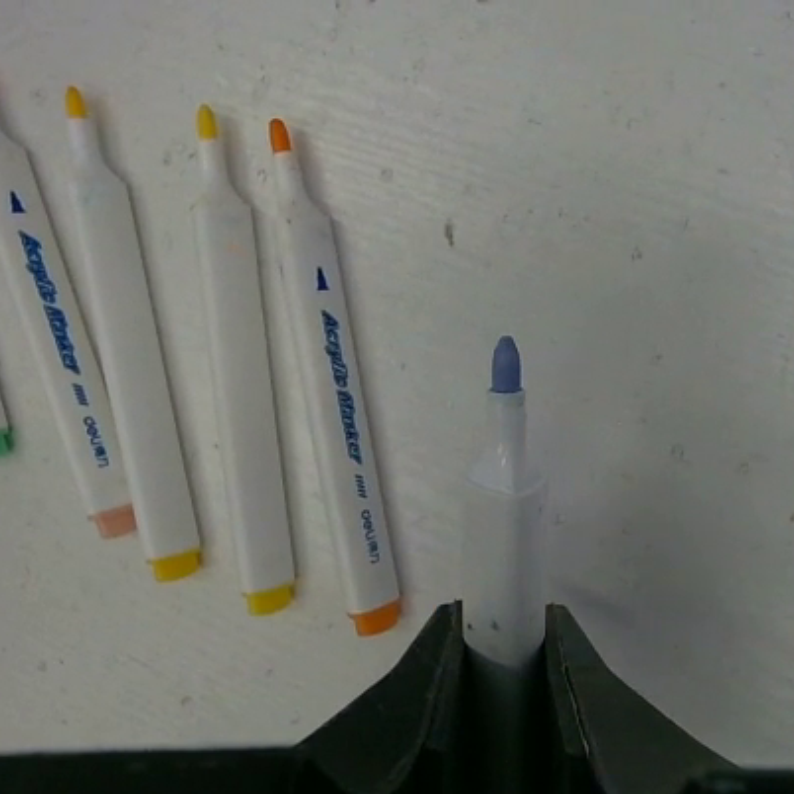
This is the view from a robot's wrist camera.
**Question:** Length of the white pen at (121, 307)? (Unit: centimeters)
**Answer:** close to 11.1 cm

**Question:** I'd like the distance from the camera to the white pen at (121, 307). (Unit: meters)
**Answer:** About 0.174 m from the camera.

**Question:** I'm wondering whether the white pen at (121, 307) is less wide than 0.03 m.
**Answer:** yes

